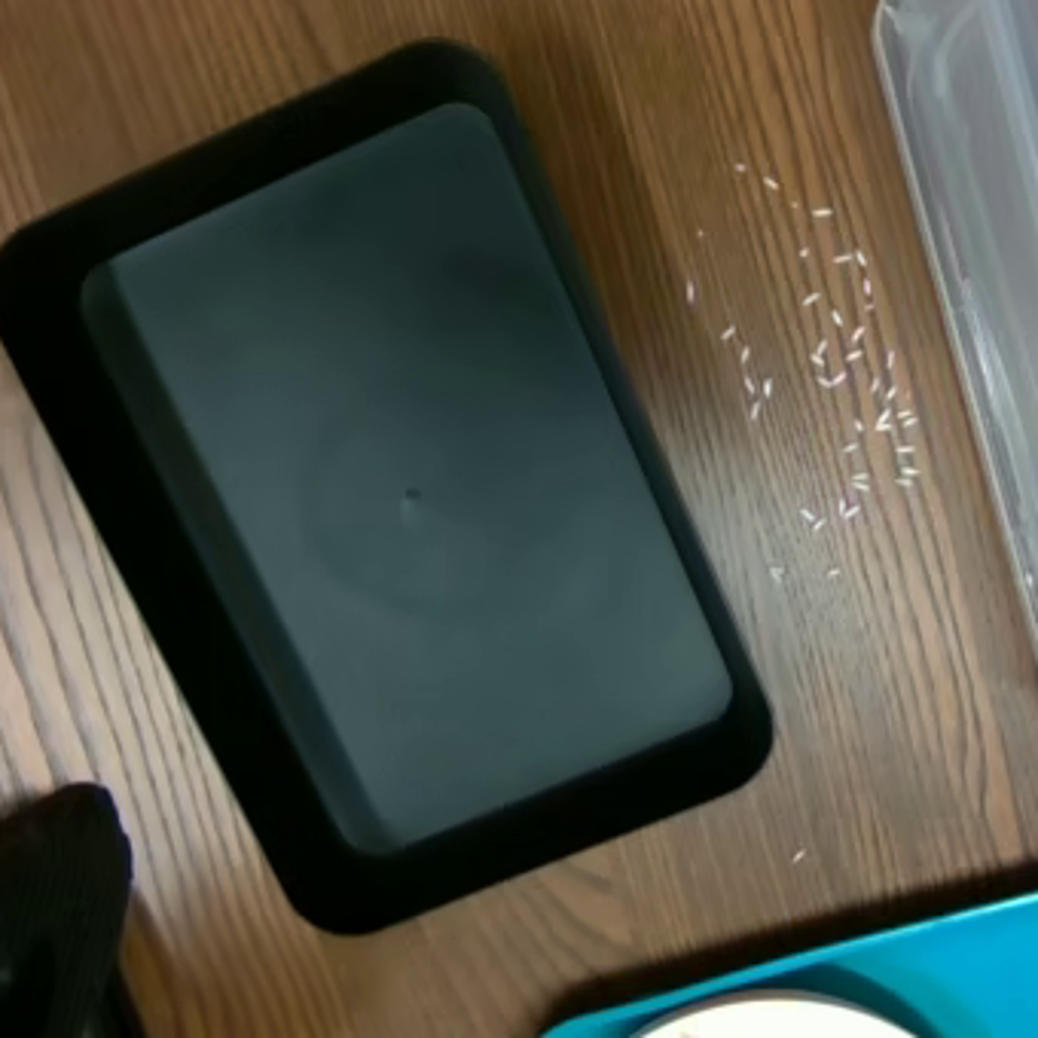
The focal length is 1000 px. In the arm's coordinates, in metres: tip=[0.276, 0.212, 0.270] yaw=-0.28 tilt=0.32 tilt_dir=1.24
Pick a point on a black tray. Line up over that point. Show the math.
Black tray: at (300, 322)
Going straight down, the gripper lands at: (590, 482)
Gap right in the picture ≈ -0.107 m
Gap up in the picture ≈ 0.058 m
Picture right, in the arm's axes = (cos(yaw), sin(yaw)) = (cos(-0.28), sin(-0.28)) = (0.961, -0.276)
Picture up, in the arm's axes = (-sin(yaw), cos(yaw)) = (0.276, 0.961)
Move = gap right × picture right + gap up × picture up = -0.107 × (0.961, -0.276) + 0.058 × (0.276, 0.961) = (-0.087, 0.085) m
Goal = tip + move = (0.276, 0.212) + (-0.087, 0.085) = (0.189, 0.297) m
Distance to move = √((-0.087)² + 0.085²) = 0.122 m
Lined up already (within 0.02 m)? 0.122 ≥ 0.02, so no
